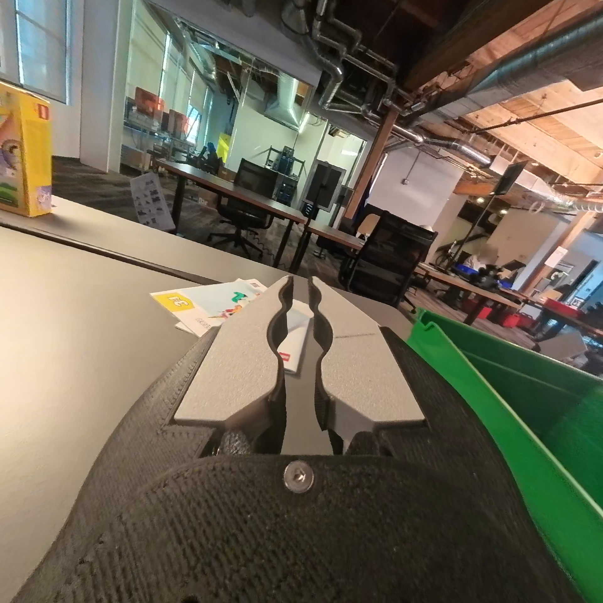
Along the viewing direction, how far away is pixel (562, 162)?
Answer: 4.83 meters
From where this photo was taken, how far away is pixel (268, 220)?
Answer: 2.93 meters
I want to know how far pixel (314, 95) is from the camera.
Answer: 4.76 meters
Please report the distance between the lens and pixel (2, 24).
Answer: 2.72 meters
